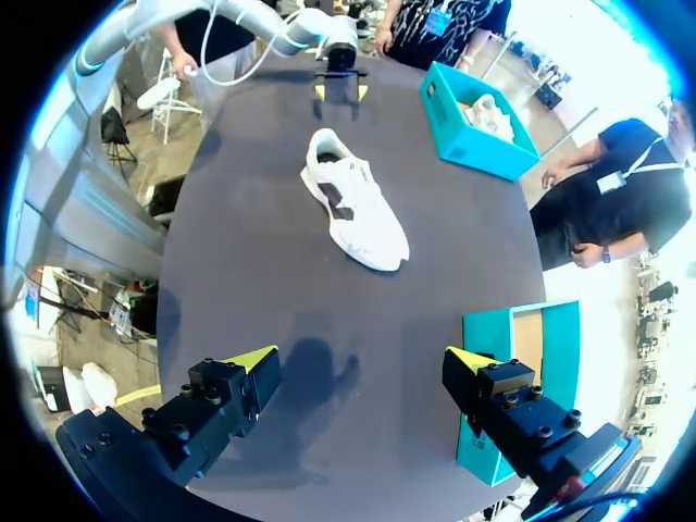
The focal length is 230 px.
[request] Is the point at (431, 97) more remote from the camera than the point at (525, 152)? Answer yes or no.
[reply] yes
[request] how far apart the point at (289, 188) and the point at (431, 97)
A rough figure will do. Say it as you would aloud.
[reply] twenty-one inches
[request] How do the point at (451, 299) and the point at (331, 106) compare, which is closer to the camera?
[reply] the point at (451, 299)
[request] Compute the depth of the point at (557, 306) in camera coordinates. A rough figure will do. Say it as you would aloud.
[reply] eighteen inches
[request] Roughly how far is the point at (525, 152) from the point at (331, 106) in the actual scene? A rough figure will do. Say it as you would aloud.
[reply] twenty-two inches
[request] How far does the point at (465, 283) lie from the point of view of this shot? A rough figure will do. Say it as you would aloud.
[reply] eighteen inches
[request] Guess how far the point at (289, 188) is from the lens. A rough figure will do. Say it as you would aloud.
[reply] seventeen inches
